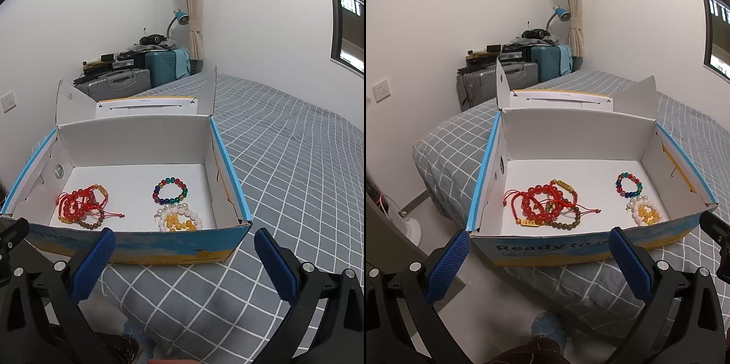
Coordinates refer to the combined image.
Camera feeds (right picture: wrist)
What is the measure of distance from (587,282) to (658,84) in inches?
52.71

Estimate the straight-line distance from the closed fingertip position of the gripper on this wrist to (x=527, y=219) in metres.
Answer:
0.139

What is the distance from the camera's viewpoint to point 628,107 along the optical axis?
1.389 feet

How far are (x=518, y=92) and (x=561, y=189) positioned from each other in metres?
0.352

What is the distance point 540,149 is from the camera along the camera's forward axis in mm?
347

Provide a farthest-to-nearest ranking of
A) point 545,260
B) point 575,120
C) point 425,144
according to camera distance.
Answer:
point 425,144 → point 575,120 → point 545,260

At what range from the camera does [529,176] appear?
33.3 cm

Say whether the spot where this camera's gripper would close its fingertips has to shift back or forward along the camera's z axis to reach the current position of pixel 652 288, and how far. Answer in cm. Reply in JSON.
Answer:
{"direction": "back", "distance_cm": 7.3}

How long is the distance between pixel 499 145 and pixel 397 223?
33.29 inches

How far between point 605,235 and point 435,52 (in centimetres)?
102.8

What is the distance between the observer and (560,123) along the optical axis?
0.309 meters

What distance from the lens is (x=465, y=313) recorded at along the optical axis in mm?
528

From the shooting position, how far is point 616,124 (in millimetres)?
315

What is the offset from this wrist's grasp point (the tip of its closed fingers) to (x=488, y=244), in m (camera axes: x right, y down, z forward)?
(-0.046, 0.021, 0.012)

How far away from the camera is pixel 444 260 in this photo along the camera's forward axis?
7.2 centimetres

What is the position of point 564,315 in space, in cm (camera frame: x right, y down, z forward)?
(7.8, 55.8, 56.2)

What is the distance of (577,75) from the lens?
1.032 m

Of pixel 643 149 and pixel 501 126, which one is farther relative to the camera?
pixel 643 149

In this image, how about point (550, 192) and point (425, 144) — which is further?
point (425, 144)

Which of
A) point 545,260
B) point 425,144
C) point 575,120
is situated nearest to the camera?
point 545,260

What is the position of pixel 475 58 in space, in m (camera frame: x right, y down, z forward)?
(-0.384, -0.678, 0.692)

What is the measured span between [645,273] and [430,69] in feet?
3.400

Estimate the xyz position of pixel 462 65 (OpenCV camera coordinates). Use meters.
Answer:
(-0.475, -0.668, 0.719)

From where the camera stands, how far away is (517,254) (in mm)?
164

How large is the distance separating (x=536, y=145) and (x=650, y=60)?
1.215 m

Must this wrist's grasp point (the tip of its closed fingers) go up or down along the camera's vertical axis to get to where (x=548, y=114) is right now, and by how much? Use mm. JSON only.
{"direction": "up", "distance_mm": 157}

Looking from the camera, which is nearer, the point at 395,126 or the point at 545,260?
the point at 545,260
